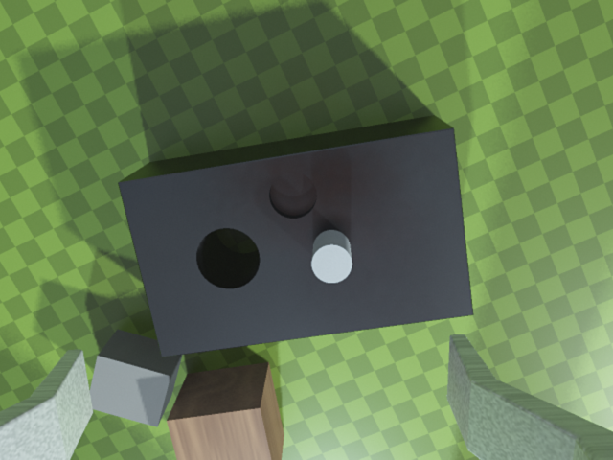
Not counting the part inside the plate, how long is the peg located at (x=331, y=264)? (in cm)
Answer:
2.2 centimeters.
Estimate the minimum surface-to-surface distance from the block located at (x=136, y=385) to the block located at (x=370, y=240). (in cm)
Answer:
2.0 centimeters.
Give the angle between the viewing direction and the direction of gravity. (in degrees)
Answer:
16°.
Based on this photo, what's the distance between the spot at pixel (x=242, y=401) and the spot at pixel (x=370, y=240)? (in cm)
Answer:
10.7 centimeters.
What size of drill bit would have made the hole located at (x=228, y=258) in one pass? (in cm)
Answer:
2.8 centimeters.
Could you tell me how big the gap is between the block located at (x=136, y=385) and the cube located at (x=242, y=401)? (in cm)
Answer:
0.5 centimeters.
